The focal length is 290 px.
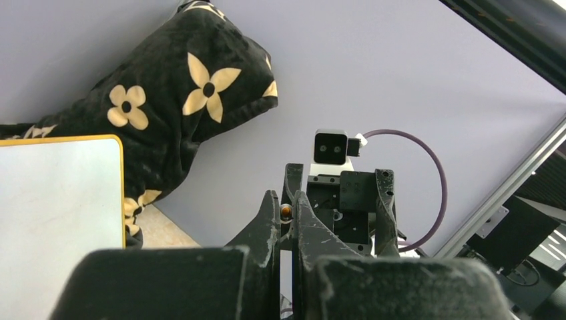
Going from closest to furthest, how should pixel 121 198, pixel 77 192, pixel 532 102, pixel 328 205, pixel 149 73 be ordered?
pixel 328 205 → pixel 77 192 → pixel 121 198 → pixel 149 73 → pixel 532 102

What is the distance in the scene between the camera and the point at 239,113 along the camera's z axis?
707 mm

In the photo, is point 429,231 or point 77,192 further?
point 429,231

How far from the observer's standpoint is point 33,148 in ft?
1.03

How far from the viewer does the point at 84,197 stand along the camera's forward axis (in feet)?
1.29

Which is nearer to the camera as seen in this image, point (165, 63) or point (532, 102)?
point (165, 63)

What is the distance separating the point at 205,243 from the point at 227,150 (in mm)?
284

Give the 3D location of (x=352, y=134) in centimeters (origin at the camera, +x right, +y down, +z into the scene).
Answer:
(18.2, -7.2, 80.8)

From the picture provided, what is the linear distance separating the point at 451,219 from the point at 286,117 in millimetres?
550

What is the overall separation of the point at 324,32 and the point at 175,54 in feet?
1.30

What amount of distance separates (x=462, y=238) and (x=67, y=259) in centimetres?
88.9

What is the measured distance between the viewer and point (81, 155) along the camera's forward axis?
0.38 meters

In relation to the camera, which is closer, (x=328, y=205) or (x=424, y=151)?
(x=328, y=205)

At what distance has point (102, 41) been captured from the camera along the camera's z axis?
0.71m

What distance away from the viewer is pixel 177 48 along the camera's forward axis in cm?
65.3

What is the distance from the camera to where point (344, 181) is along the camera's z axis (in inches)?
13.56

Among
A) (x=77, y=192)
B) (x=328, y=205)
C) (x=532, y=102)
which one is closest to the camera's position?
(x=328, y=205)

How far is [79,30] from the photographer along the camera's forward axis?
0.64m

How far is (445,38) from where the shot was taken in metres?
0.75

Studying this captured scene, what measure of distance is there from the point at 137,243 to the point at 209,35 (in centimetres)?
50.2

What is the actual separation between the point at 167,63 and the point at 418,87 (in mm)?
637

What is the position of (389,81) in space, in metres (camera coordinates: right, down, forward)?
(0.277, -0.214, 0.782)

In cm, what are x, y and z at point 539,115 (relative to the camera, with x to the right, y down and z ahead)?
(66.4, -11.7, 75.0)
